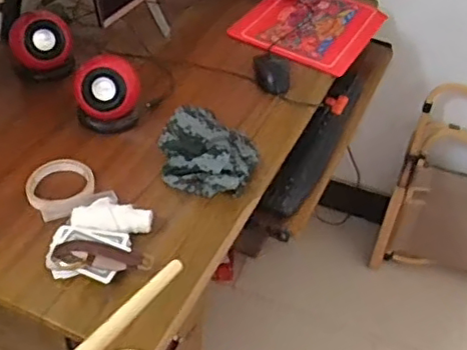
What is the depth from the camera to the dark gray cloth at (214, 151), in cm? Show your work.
Opposite edges: (161, 151), (258, 152)
True size parallel to the image plane ≈ 14.8 cm
Size in the image = √((258 − 161)² + (152 − 151)²) = 97 px
Focal length ≈ 610 px
Distance from the camera = focal length × true size / size in the image = 610 × 14.8 / 97 = 93.1 cm
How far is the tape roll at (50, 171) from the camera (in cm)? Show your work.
Opposite edges: (24, 190), (93, 174)
True size parallel to the image plane ≈ 10.1 cm
Size in the image = √((93 − 24)² + (190 − 174)²) = 71 px
Distance from the camera = focal length × true size / size in the image = 610 × 10.1 / 71 = 86.8 cm
